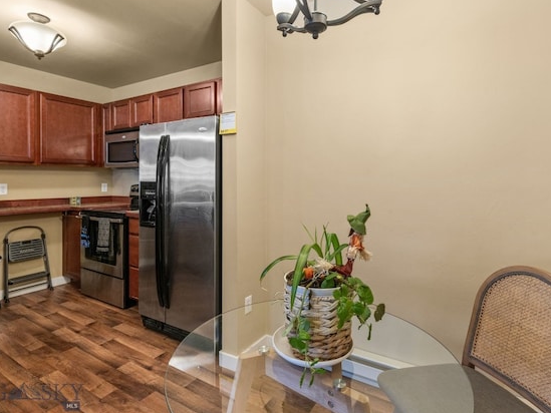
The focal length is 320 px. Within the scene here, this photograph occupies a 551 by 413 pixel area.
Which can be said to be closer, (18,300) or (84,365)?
(84,365)

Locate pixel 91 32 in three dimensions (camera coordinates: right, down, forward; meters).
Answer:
(-1.53, -1.45, 2.72)

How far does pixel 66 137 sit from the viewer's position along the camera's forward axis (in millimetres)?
3655

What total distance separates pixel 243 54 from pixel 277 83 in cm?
32

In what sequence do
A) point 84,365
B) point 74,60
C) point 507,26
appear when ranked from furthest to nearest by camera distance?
point 74,60 > point 84,365 > point 507,26

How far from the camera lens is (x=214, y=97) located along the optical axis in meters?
2.96

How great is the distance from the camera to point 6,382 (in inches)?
81.3

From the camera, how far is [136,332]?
2.78 meters

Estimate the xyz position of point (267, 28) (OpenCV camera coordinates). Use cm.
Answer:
(-6, -134, 243)

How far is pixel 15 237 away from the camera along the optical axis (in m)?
3.64

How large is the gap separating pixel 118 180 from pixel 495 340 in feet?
14.5

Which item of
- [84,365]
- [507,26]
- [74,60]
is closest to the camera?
[507,26]

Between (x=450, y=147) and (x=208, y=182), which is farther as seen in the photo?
(x=208, y=182)

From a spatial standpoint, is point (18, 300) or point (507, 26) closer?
point (507, 26)

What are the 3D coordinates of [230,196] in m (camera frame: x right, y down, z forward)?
(-0.32, -0.07, 2.27)

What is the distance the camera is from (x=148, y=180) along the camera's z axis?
2.77m

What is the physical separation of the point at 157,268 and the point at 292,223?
3.92 feet

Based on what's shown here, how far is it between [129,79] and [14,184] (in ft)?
5.68

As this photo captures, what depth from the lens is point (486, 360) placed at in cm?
130

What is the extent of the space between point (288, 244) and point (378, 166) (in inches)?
33.9

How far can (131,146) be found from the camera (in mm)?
3584

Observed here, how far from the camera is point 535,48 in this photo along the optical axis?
158 cm

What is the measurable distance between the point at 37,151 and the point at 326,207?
10.3ft
